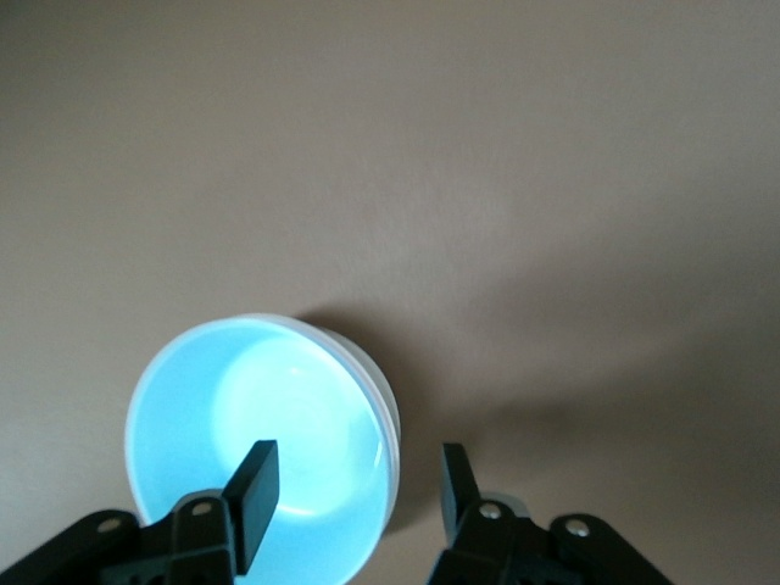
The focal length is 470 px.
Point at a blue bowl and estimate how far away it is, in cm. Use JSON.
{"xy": [239, 380], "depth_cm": 23.5}
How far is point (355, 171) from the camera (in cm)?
23.8
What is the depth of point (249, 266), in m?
0.256
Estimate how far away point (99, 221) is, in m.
0.282
